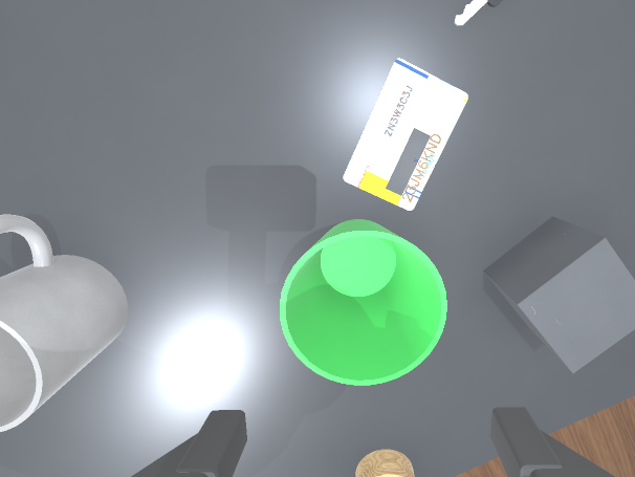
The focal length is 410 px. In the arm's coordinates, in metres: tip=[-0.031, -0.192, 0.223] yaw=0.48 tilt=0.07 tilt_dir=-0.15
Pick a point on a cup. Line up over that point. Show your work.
Cup: pixel (363, 305)
Where the gripper would land: (353, 246)
Offset right in the picture: about 0.006 m
Offset up in the picture: about -0.040 m
Picture right, in the arm's axes = (cos(yaw), sin(yaw)) = (cos(0.48), sin(0.48)) = (0.887, 0.462)
Picture up, in the arm's axes = (-sin(yaw), cos(yaw)) = (-0.462, 0.887)
Move = offset right * picture right + offset up * picture up = 0.006 * (0.887, 0.462) + (-0.040) * (-0.462, 0.887) = (0.024, -0.033) m
New position = tip + move = (-0.031, -0.192) + (0.024, -0.033) = (-0.007, -0.225) m
Length of the move = sqrt(0.024^2 + (-0.033)^2) = 0.041 m
Lined up before the move (within 0.02 m)? 0.041 >= 0.02, so no
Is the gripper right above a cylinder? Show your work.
Cylinder: pixel (385, 471)
Where the gripper would land: (353, 246)
Offset right in the picture: about 0.021 m
Offset up in the picture: about -0.176 m
Picture right, in the arm's axes = (cos(yaw), sin(yaw)) = (cos(0.48), sin(0.48)) = (0.887, 0.462)
Picture up, in the arm's axes = (-sin(yaw), cos(yaw)) = (-0.462, 0.887)
Move = offset right * picture right + offset up * picture up = 0.021 * (0.887, 0.462) + (-0.176) * (-0.462, 0.887) = (0.100, -0.146) m
New position = tip + move = (-0.031, -0.192) + (0.100, -0.146) = (0.069, -0.338) m
Length of the move = sqrt(0.100^2 + (-0.146)^2) = 0.177 m
Lined up (within 0.02 m)? 0.177 >= 0.02, so no
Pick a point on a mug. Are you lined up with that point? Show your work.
Mug: pixel (47, 323)
Where the gripper would land: (353, 246)
Offset right in the picture: about -0.167 m
Offset up in the picture: about -0.021 m
Picture right, in the arm's axes = (cos(yaw), sin(yaw)) = (cos(0.48), sin(0.48)) = (0.887, 0.462)
Picture up, in the arm's axes = (-sin(yaw), cos(yaw)) = (-0.462, 0.887)
Move = offset right * picture right + offset up * picture up = -0.167 * (0.887, 0.462) + (-0.021) * (-0.462, 0.887) = (-0.138, -0.096) m
New position = tip + move = (-0.031, -0.192) + (-0.138, -0.096) = (-0.169, -0.288) m
Length of the move = sqrt((-0.138)^2 + (-0.096)^2) = 0.168 m
Lined up (within 0.02 m)? 0.168 >= 0.02, so no
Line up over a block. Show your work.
Block: pixel (571, 290)
Where the gripper would land: (353, 246)
Offset right in the picture: about 0.128 m
Offset up in the picture: about -0.015 m
Picture right, in the arm's axes = (cos(yaw), sin(yaw)) = (cos(0.48), sin(0.48)) = (0.887, 0.462)
Picture up, in the arm's axes = (-sin(yaw), cos(yaw)) = (-0.462, 0.887)
Move = offset right * picture right + offset up * picture up = 0.128 * (0.887, 0.462) + (-0.015) * (-0.462, 0.887) = (0.120, 0.046) m
New position = tip + move = (-0.031, -0.192) + (0.120, 0.046) = (0.089, -0.146) m
Length of the move = sqrt(0.120^2 + 0.046^2) = 0.129 m
Lined up before the move (within 0.02 m)? 0.129 >= 0.02, so no
